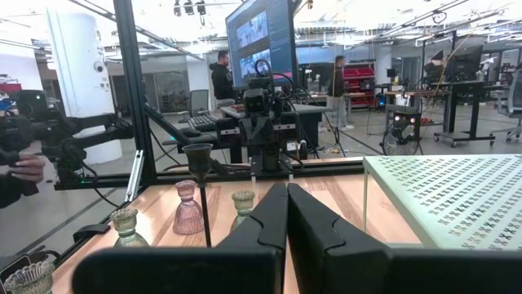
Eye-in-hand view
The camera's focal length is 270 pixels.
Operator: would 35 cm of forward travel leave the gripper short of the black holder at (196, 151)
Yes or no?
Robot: no
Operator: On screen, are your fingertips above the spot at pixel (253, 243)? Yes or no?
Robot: yes
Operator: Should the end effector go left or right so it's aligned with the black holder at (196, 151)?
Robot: left
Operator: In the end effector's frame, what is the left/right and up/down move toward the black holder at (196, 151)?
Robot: 7.7 cm left, 4.1 cm down
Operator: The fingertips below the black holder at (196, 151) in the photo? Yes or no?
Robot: yes
